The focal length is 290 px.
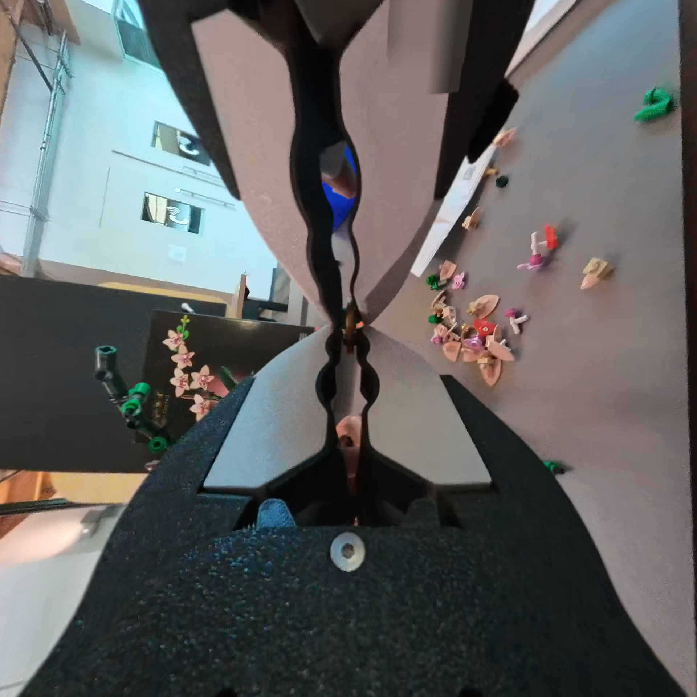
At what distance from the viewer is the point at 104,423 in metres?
0.451

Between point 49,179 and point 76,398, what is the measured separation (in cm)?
508.0

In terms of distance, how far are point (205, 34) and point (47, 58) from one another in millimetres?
6374

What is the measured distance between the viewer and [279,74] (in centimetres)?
7.0

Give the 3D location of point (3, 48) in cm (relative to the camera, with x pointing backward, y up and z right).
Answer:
(-313.8, 322.4, -370.3)

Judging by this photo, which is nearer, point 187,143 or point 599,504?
point 599,504

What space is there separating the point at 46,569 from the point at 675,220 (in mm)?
5836

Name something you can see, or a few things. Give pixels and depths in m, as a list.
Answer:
- grey table (603,396): 0.144 m
- dark green orchid stem (128,404): 0.176 m
- white booklet (452,215): 0.241 m

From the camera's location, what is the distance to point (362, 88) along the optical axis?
2.63 inches

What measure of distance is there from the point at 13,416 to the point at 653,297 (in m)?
0.711

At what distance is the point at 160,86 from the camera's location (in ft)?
14.274

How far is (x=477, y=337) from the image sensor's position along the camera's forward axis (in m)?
0.206

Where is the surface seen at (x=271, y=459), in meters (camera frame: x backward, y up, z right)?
(-0.069, -0.026, -0.018)

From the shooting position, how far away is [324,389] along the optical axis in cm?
9.5

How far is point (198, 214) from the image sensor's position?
4.502 metres

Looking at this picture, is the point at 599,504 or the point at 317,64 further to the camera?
the point at 599,504

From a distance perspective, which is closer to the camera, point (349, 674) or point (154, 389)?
point (349, 674)

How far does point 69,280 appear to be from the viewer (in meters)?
4.244
